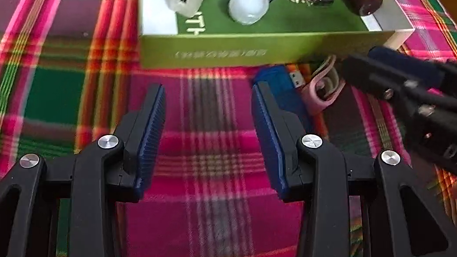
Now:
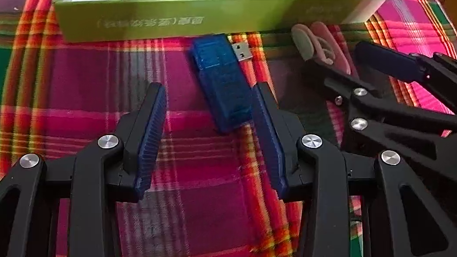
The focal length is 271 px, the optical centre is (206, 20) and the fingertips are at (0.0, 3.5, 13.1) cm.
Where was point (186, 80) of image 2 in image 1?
[249, 103]
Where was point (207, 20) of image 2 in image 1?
[269, 53]
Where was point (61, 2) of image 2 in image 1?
[145, 34]
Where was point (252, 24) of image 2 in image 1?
[304, 56]
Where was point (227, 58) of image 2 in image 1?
[286, 85]
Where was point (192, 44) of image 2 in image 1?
[255, 73]
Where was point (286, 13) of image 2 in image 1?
[331, 47]
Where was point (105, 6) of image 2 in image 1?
[187, 40]
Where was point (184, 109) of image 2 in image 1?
[249, 129]
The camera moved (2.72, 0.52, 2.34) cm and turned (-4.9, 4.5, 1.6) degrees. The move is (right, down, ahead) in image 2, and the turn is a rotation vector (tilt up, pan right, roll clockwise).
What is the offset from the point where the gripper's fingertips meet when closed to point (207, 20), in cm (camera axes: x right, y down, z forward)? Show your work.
Match in image 1: (269, 53)
Lens distortion: small
Corrected for the turn = (269, 53) rotated by (4.9, -4.5, -1.6) degrees = (247, 28)
Shift in x = 247 − 207 = 40 px
Pixels from centre = 247 − 206 = 41 px
Depth = (focal length × move right − pixels from centre × move ahead) / shift = (271 × 2.72 − 41 × 2.34) / 40 = (737.12 − 95.94) / 40 = 641.18 / 40 = 16.0 cm
Right of the camera = (x − centre x) × depth / focal length = (207 − 206) × 16.0 / 271 = 0.1 cm
Down from the camera = (y − centre y) × depth / focal length = (20 − 20) × 16.0 / 271 = 0.0 cm
From the fingertips = (right, down, depth) − fingertips = (0.1, 0.0, 16.0) − (0.0, 3.5, 13.1) = (0.1, -3.5, 2.9) cm
Would closing now pinch that exact spot? no
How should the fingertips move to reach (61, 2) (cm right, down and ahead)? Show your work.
Match in image 1: (145, 34)
Lens distortion: too large to triangulate
Depth ≈ 11.6 cm
Right of the camera ≈ -6.9 cm
Down from the camera ≈ -0.8 cm
From the fingertips = (right, down, depth) − fingertips = (-6.9, -0.8, 11.6) − (0.0, 3.5, 13.1) = (-6.9, -4.3, -1.5) cm
Would closing now pinch that exact spot? no
